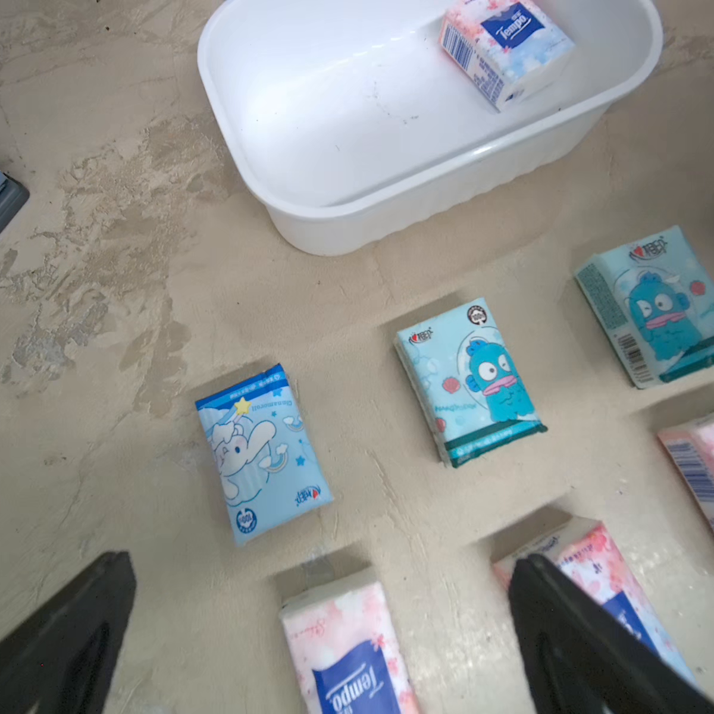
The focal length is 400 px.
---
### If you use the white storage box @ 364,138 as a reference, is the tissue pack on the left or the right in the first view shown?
right

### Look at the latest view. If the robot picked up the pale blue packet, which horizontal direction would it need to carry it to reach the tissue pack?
right

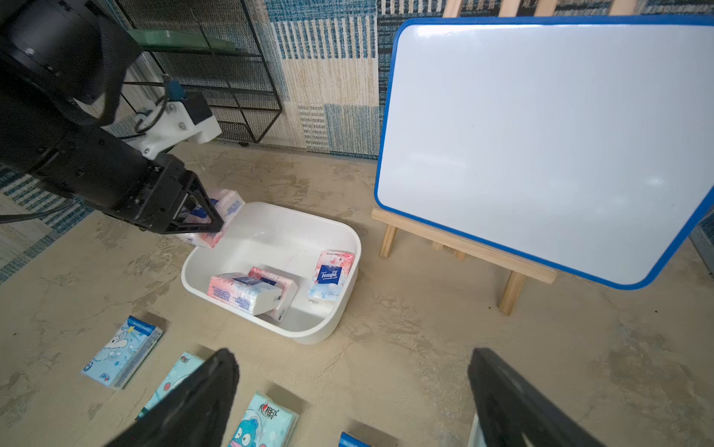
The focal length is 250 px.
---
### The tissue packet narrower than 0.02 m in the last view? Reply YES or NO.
NO

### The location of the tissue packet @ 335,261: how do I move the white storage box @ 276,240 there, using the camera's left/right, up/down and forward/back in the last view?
right 0.114 m; down 0.026 m; back 0.078 m

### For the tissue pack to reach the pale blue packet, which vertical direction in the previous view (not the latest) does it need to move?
down

